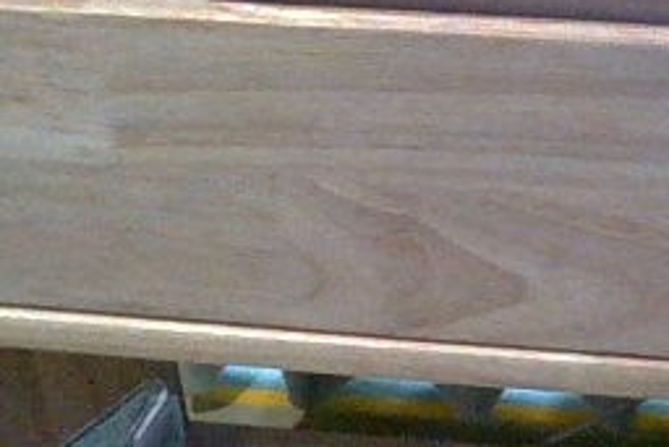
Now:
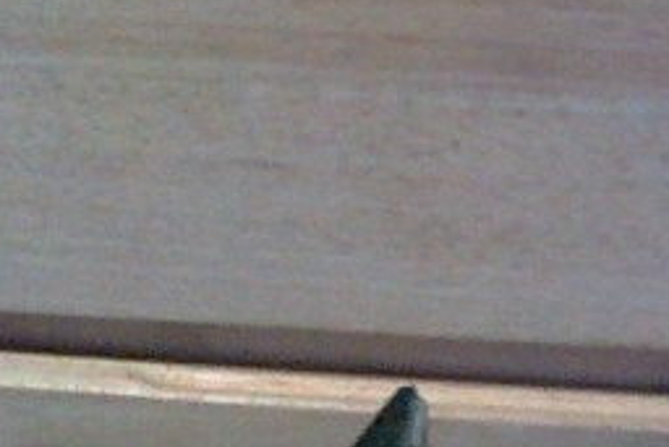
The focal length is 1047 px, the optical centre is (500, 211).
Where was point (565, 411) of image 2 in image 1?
[637, 34]
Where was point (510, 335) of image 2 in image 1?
out of view
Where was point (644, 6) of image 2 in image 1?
out of view
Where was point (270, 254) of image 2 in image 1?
out of view
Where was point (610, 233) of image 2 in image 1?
out of view
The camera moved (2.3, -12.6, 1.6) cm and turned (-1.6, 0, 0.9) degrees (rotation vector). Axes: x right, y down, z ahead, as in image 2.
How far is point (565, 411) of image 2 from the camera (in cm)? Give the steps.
Same point in image 1: (637, 34)
Lens distortion: small
With the camera's turn undone = (637, 34) rotated by (1.6, 0, -0.9) degrees = (635, 2)
Disparity in y = 2 - 411 = -409 px
Pixels from centre = 2 - 211 = -209 px
Depth = (focal length * move down - pixels from centre * move ahead) / disparity = (1047 * (-12.6) - (-209) * 1.6) / (-409) = (-13192.2 - (-334.4)) / (-409) = -12857.8 / (-409) = 31.4 cm
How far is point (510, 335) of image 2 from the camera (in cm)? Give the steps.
Same point in image 1: out of view, so can't triangulate
Estimated depth ~ 29.5 cm
